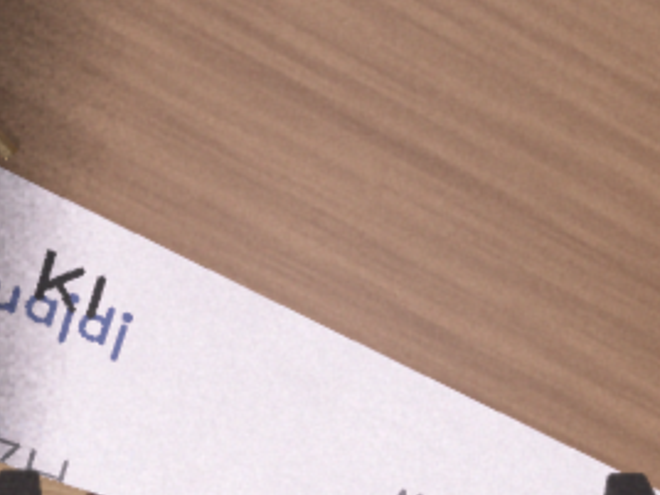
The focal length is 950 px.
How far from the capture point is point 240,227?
273mm

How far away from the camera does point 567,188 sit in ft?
0.874

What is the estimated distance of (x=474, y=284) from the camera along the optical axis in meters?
0.277

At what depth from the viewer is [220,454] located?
0.986ft

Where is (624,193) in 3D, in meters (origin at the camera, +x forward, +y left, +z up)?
(0.267, -0.082, 0.015)

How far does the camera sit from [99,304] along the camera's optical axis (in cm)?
28.3

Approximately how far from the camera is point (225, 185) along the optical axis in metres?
0.268

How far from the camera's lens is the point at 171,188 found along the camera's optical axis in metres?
0.269

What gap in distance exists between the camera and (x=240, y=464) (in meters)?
0.302

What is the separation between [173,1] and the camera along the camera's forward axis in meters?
0.251
